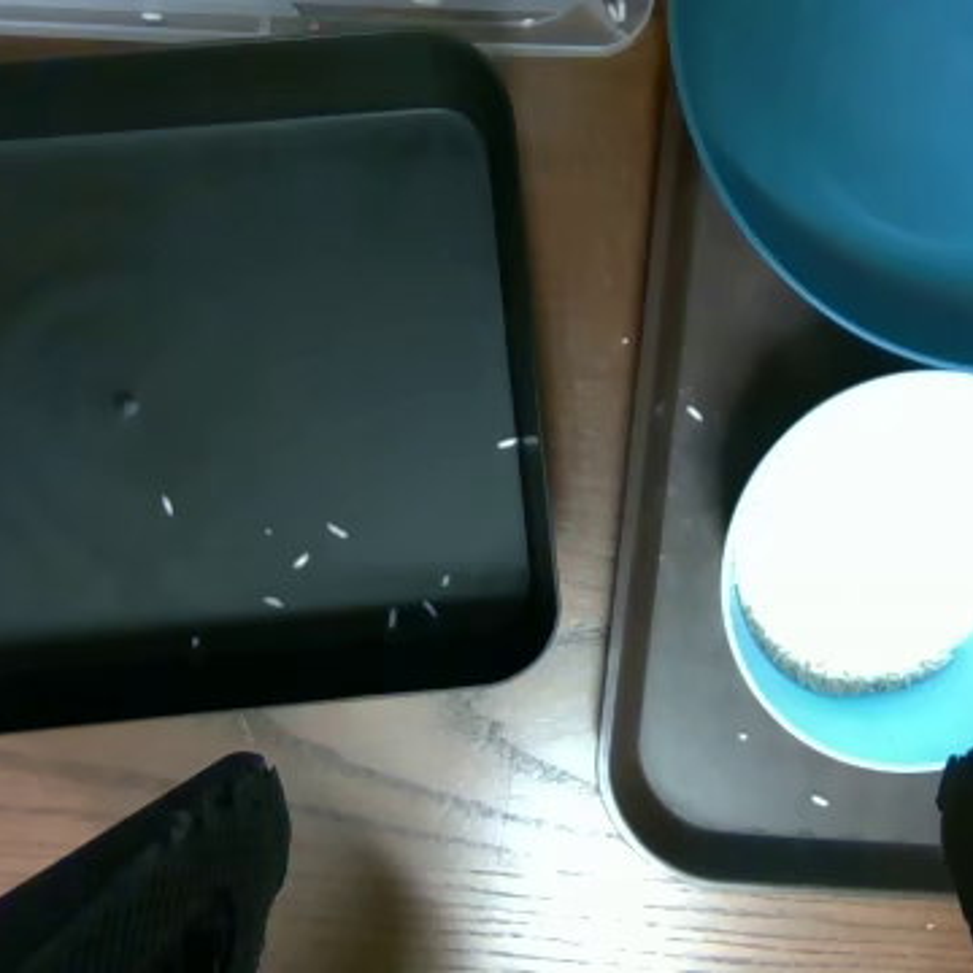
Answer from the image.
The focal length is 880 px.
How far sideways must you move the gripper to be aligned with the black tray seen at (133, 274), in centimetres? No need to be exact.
About 15 cm left.
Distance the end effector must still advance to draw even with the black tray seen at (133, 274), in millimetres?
209 mm from the fingertips.
